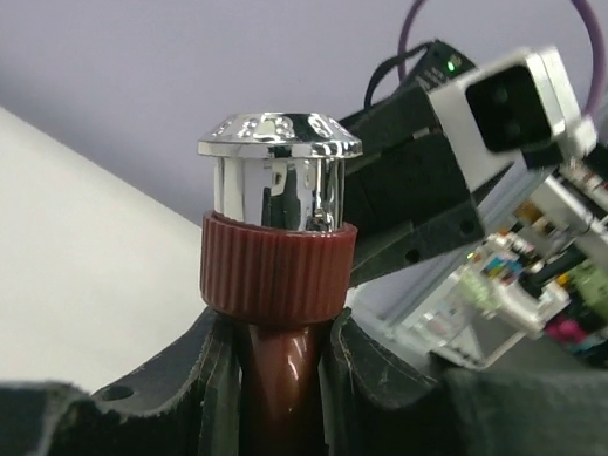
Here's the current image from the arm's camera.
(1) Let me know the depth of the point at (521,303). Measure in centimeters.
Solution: 144.1 centimeters
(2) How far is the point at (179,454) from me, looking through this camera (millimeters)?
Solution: 59 millimeters
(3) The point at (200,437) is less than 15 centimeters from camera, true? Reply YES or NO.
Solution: YES
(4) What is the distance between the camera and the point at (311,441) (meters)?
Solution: 0.102 meters
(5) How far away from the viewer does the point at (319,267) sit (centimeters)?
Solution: 10.1 centimeters
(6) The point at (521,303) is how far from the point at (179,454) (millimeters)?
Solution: 1561 millimeters
